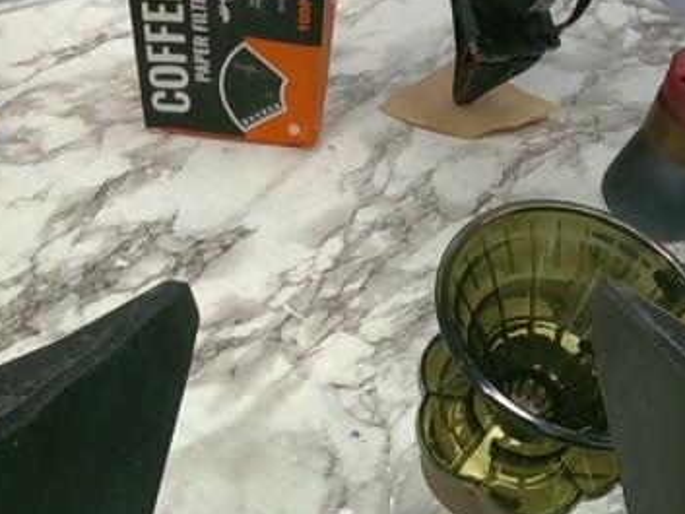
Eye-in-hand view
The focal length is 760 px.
**Any idea how far the spot at (224, 274) is from the spot at (365, 324)? (in meters) Roughly is fine.**
Roughly 0.10m

**distance the spot at (682, 340) and the spot at (80, 421)
(in meters) Roughly is fine.**
Roughly 0.08m

**How do the spot at (664, 286) and the spot at (224, 274) compare, which is closer to the camera?**
The spot at (664, 286)

**The spot at (365, 324) and the spot at (86, 348): which of them is farther from the lens?**
The spot at (365, 324)

**Say the depth of the spot at (682, 340). (in meters) Roughly is fine.**
Roughly 0.11m

**From where this photo was taken, how far away is the spot at (235, 241)? (in meters) Roughly is fine.**
Roughly 0.54m

**Quick one: depth of the spot at (80, 421)? (in meters) Roughly is fine.**
Roughly 0.11m

**What's the length of the vector from the spot at (664, 286) to the spot at (235, 241)? (in meters) Roughly is fine.**
Roughly 0.32m

